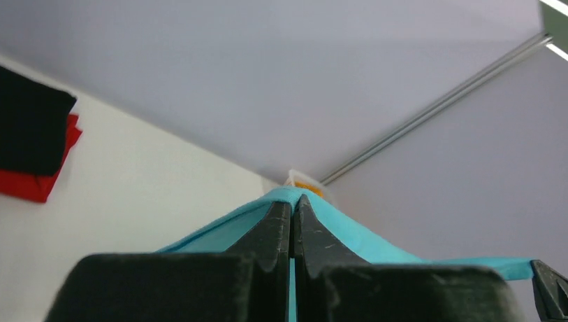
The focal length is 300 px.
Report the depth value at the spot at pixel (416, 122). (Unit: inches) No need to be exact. That's 41 in.
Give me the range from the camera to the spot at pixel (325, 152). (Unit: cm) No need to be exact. Somewhere near 108 cm.
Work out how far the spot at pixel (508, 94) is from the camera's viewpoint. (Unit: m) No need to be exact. I'd say 0.89 m.
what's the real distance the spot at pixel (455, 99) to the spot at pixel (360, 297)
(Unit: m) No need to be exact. Around 1.13 m, point to point.
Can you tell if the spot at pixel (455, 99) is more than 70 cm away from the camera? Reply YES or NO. YES.
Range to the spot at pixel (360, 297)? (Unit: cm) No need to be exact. About 3 cm.
